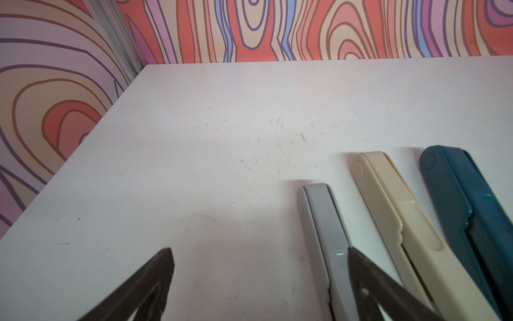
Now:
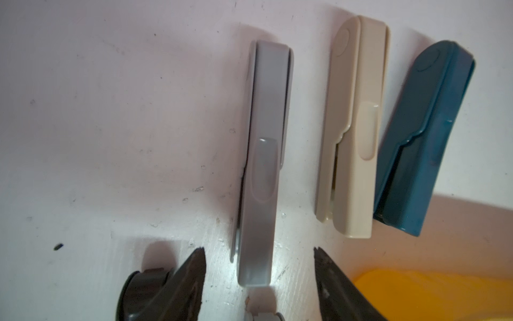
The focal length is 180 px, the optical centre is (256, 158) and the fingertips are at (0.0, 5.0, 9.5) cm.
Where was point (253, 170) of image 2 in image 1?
[339, 287]
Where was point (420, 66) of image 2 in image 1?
[426, 165]
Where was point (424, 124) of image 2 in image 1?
[468, 204]
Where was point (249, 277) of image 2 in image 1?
out of view
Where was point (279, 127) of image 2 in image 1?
[344, 241]
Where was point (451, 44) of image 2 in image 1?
[437, 147]
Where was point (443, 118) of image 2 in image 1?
[479, 194]
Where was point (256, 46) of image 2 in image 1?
[304, 189]
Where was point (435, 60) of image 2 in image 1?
[434, 159]
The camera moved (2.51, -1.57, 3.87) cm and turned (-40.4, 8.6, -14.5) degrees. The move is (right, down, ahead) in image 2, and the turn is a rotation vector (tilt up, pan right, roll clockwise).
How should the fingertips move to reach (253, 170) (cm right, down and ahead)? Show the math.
Same point in image 1: (339, 287)
Lens distortion: small
Without the rotation = (339, 287) rotated by (40.4, -8.6, 14.5) degrees = (282, 151)
Disparity in x = 282 − 253 = 29 px
Pixels from centre = 282 − 256 = 26 px
Depth = (focal length × move right − pixels from centre × move ahead) / disparity = (180 × 2.51 − 26 × 3.87) / 29 = (451.8 − 100.62) / 29 = 351.18 / 29 = 12.1 cm
Right of the camera = (x − centre x) × depth / focal length = (253 − 256) × 12.1 / 180 = -0.2 cm
Down from the camera = (y − centre y) × depth / focal length = (170 − 158) × 12.1 / 180 = 0.8 cm
Offset = (right, down, depth) − fingertips = (-0.2, 0.8, 12.1) − (0.0, 5.0, 9.5) = (-0.2, -4.2, 2.6) cm
Would closing now pinch that exact spot? no
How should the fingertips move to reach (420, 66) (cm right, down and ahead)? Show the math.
Same point in image 1: (426, 165)
Lens distortion: small
Without the rotation = (426, 165) rotated by (40.4, -8.6, 14.5) degrees = (410, 74)
Disparity in x = 410 − 420 = -10 px
Pixels from centre = 410 − 256 = 154 px
Depth = (focal length × move right − pixels from centre × move ahead) / disparity = (180 × 2.51 − 154 × 3.87) / (-10) = (451.8 − 595.98) / (-10) = -144.18 / (-10) = 14.4 cm
Right of the camera ≈ 13.2 cm
Down from the camera ≈ -6.9 cm
Offset = (right, down, depth) − fingertips = (13.2, -6.9, 14.4) − (0.0, 5.0, 9.5) = (13.2, -11.9, 4.9) cm
Would closing now pinch that exact spot? no
